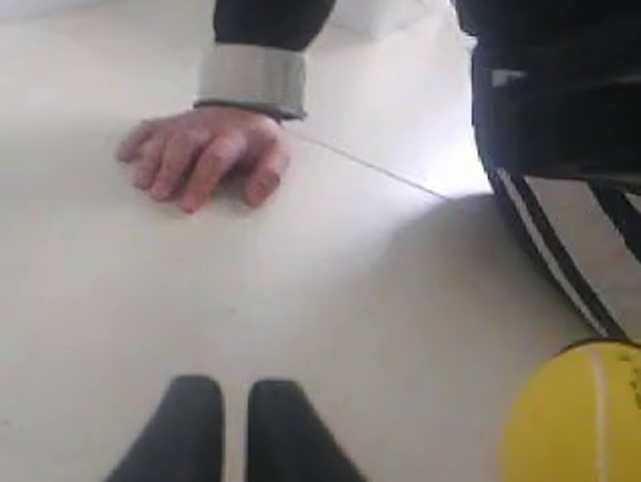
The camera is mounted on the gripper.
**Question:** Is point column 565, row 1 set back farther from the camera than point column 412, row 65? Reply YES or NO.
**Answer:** NO

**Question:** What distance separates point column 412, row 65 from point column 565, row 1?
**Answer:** Around 19.7 inches, point to point.

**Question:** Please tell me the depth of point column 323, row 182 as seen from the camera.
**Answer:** Depth: 31.8 inches.

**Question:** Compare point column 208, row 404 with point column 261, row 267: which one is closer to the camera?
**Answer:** Point column 208, row 404 is closest.

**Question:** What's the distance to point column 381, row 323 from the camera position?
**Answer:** About 24.9 inches from the camera.

